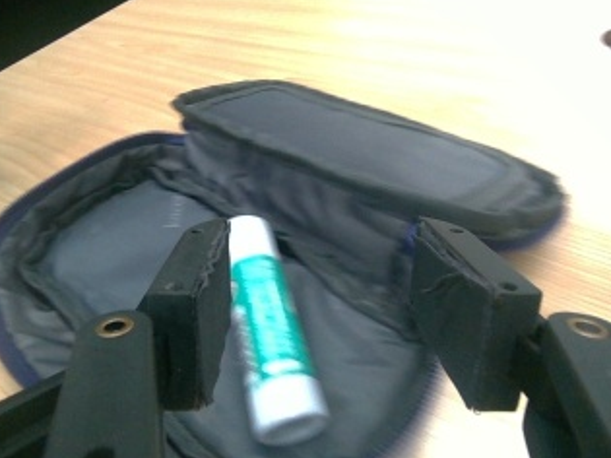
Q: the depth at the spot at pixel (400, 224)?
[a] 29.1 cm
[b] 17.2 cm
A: [b]
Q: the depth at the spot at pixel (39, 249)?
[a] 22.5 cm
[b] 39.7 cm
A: [a]
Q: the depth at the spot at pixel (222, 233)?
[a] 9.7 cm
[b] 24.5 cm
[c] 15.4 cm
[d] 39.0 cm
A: [a]
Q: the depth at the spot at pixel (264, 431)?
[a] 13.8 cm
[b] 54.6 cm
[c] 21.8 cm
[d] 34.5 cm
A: [a]
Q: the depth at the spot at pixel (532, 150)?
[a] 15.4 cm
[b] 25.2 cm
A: [b]
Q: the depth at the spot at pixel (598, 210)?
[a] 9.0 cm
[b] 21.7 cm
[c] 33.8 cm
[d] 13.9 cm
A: [b]
